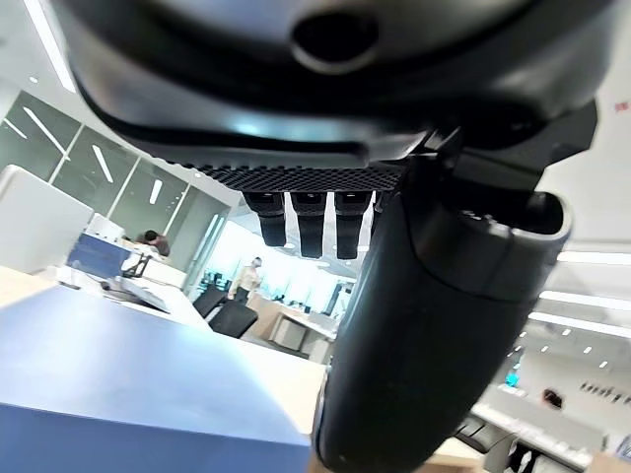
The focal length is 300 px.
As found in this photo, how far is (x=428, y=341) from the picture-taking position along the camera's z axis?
2.51 inches

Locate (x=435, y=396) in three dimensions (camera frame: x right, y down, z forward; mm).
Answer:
(24, 34, 69)

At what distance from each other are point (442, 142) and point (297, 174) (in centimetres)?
4.3

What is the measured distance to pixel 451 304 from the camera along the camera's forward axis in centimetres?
6.0

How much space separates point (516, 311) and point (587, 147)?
1.35 inches

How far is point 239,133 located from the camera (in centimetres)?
6.0

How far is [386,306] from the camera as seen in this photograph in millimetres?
66

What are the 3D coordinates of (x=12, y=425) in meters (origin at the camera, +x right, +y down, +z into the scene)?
(-0.195, 0.109, 0.177)

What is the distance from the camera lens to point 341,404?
0.076 meters

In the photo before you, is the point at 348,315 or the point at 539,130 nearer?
the point at 539,130

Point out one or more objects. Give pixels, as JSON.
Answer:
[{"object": "folder", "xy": [119, 366]}]

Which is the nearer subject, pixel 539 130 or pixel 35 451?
pixel 539 130

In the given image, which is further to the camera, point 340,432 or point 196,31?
point 340,432

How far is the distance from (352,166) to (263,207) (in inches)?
2.71

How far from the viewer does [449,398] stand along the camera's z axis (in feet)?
0.228

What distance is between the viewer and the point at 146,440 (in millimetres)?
228

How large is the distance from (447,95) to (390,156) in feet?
0.056

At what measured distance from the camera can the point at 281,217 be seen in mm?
142
